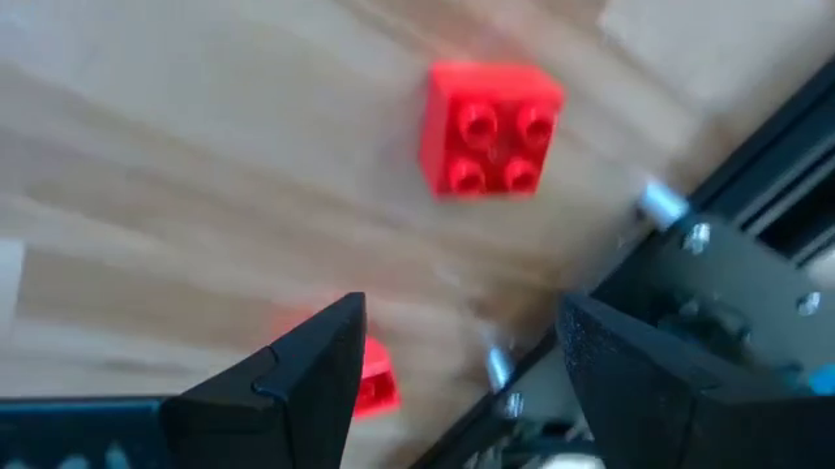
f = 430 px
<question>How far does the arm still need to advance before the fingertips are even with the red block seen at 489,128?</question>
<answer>2.1 centimetres.</answer>
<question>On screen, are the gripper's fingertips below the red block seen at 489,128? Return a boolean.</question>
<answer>True.</answer>
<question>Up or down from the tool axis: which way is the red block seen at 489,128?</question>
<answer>Up.</answer>
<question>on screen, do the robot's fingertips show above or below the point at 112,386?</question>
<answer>Above.</answer>
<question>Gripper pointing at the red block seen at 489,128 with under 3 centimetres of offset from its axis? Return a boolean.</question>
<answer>False</answer>
